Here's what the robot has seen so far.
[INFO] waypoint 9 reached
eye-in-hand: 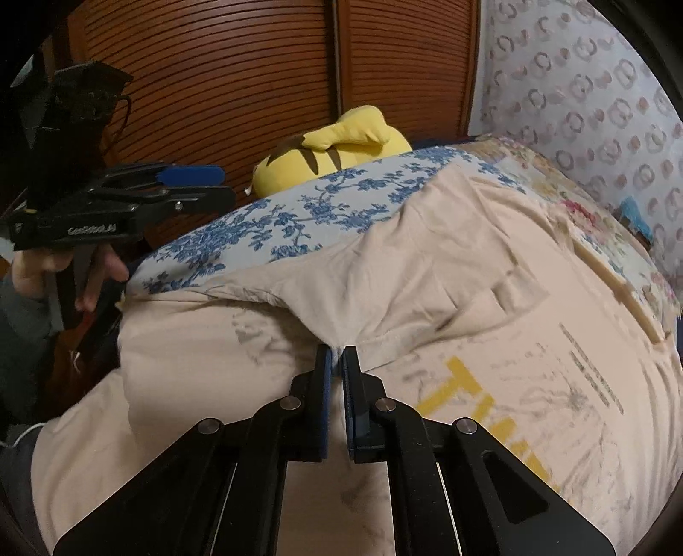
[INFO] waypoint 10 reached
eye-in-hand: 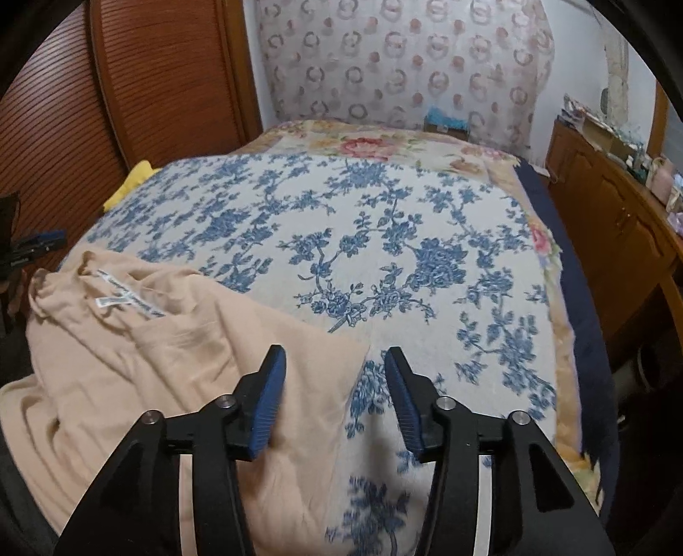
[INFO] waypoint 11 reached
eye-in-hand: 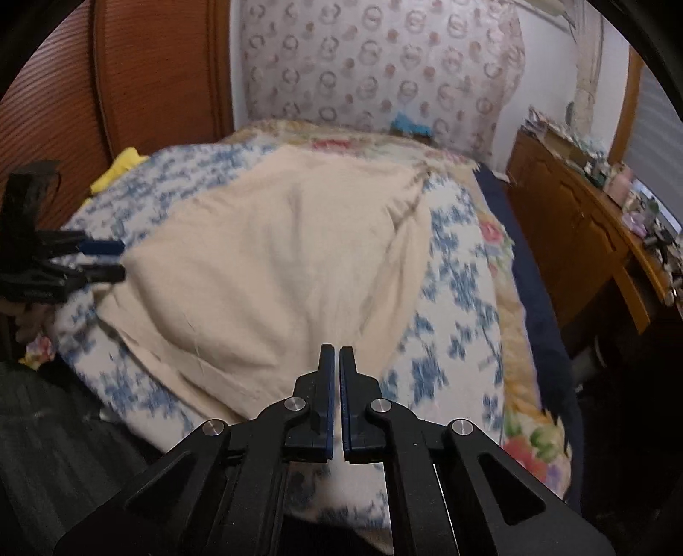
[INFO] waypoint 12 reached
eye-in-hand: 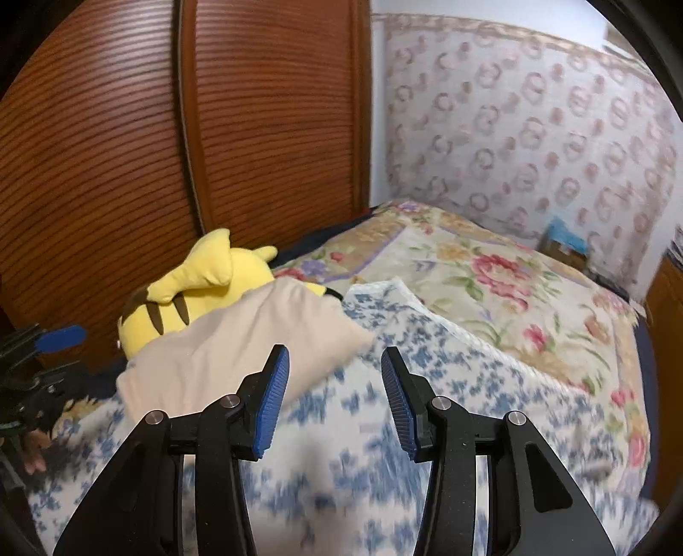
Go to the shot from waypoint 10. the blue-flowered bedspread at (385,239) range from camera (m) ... 0.235
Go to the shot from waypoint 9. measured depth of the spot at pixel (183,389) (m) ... 0.136
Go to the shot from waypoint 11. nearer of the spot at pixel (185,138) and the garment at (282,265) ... garment at (282,265)
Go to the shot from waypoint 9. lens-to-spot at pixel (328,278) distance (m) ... 0.164
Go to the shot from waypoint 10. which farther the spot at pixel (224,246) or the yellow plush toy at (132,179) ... yellow plush toy at (132,179)
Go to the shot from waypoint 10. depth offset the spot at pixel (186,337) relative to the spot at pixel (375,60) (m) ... -1.266
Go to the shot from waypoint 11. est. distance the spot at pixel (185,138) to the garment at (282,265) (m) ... 1.254
